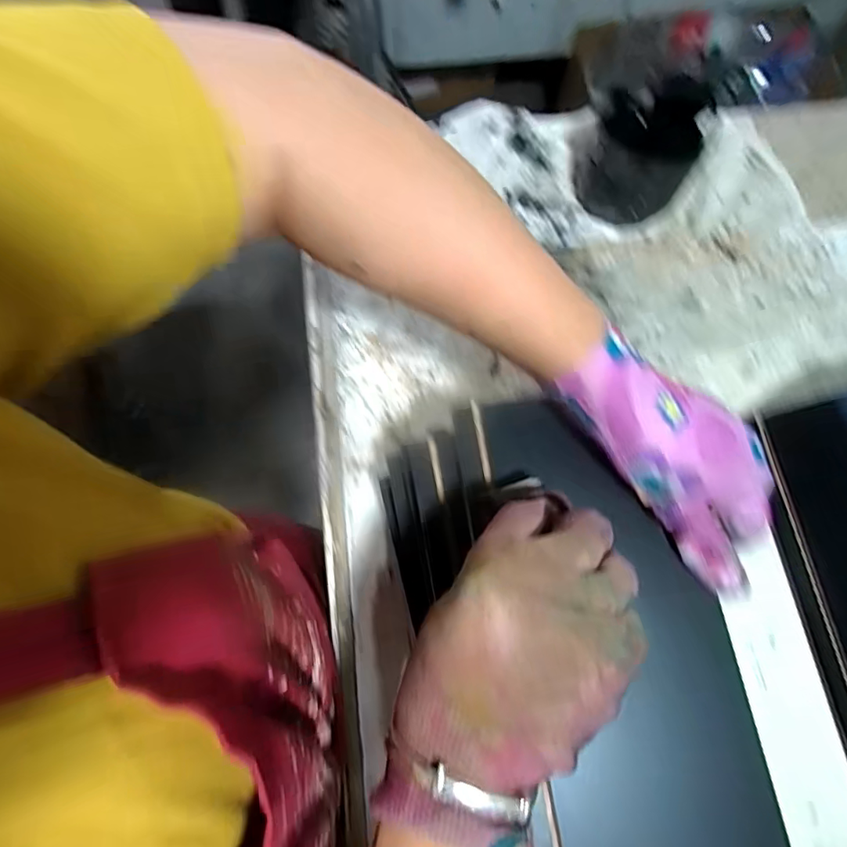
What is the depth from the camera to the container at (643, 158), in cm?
46.9
